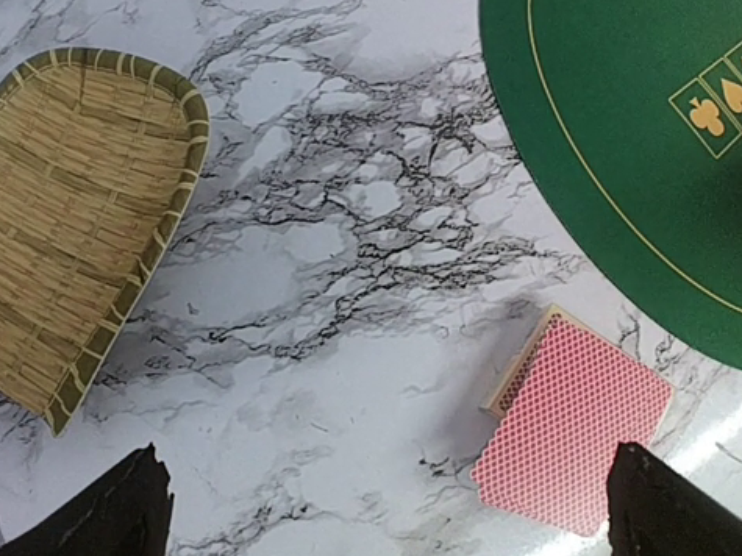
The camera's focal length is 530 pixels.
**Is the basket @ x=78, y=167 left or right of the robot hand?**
left

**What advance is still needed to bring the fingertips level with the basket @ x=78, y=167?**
0.209 m

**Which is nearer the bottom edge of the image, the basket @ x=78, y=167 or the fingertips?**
the fingertips

